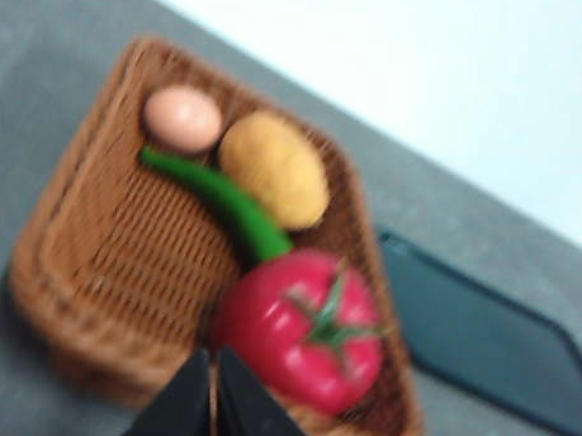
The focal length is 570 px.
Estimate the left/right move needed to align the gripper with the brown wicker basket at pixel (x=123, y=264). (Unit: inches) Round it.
2 in left.
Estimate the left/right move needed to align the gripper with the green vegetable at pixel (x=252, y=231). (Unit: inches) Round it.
1 in right.
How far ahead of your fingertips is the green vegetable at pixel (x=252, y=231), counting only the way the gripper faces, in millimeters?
228 mm.
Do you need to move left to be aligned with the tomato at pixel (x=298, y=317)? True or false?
False.
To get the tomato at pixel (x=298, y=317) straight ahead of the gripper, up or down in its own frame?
Down.
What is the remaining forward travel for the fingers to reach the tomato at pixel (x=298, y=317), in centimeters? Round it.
12 cm.
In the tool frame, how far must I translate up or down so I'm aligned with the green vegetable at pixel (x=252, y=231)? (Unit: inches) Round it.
2 in down.
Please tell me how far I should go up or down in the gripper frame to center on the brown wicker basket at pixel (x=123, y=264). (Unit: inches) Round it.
2 in down.
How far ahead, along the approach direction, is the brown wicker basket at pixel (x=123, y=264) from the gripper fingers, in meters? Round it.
0.18 m.
